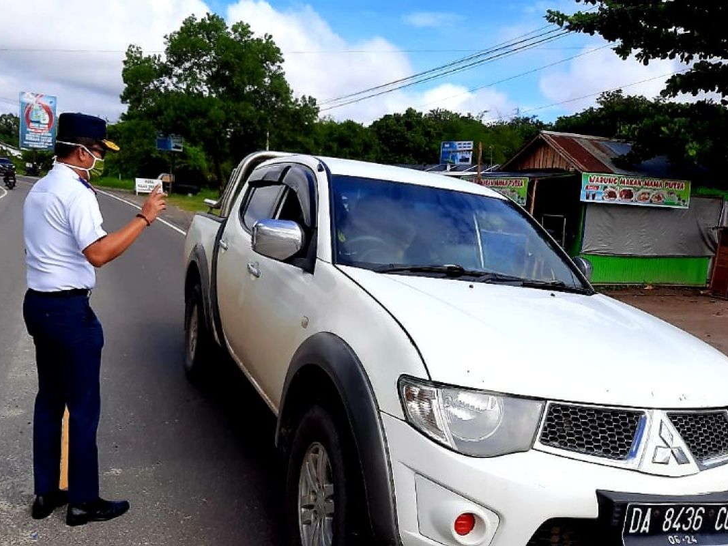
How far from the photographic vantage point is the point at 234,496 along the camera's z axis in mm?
3747

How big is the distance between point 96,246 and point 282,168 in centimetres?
171

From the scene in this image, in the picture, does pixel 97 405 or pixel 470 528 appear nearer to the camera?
pixel 470 528

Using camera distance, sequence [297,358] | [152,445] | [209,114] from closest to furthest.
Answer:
[297,358]
[152,445]
[209,114]

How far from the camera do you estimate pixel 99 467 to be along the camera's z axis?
13.1 ft

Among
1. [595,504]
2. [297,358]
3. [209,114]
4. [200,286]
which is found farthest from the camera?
[209,114]

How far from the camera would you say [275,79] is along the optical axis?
5177 cm

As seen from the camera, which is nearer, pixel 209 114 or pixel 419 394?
pixel 419 394

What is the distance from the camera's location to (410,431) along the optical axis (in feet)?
7.27

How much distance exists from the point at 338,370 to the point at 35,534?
1811 mm

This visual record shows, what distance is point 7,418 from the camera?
4643 millimetres

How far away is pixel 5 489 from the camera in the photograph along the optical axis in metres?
3.65

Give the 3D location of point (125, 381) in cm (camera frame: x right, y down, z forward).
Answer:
(-195, 89, 563)

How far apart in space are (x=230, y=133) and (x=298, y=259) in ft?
157

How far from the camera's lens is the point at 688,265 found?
1777cm

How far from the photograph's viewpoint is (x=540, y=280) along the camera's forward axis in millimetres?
3656

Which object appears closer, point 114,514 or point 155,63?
point 114,514

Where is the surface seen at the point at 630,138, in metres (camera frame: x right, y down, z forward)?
(5.97, -3.02, 15.69)

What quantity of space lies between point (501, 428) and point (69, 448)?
2186 mm

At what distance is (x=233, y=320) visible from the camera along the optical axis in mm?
4350

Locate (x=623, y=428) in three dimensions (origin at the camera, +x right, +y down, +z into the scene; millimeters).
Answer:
(835, 500, 2254)

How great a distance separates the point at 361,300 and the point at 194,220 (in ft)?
13.1

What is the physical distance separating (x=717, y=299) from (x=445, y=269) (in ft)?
47.5
